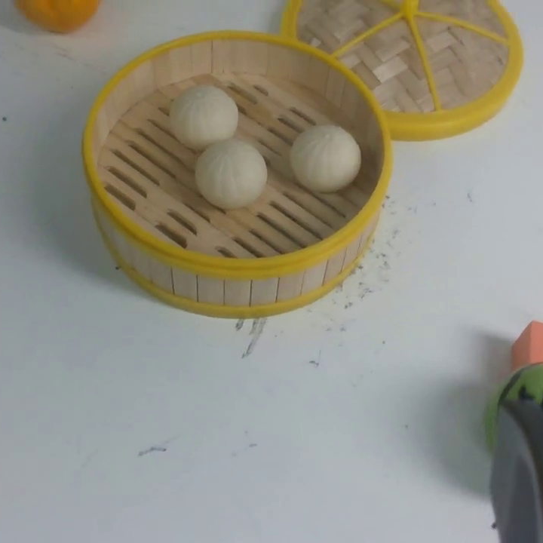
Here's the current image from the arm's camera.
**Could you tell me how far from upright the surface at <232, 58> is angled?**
5 degrees

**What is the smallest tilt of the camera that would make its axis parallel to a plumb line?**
34 degrees

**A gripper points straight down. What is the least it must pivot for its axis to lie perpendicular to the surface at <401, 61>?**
17 degrees

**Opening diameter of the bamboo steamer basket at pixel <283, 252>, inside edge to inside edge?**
21.2cm

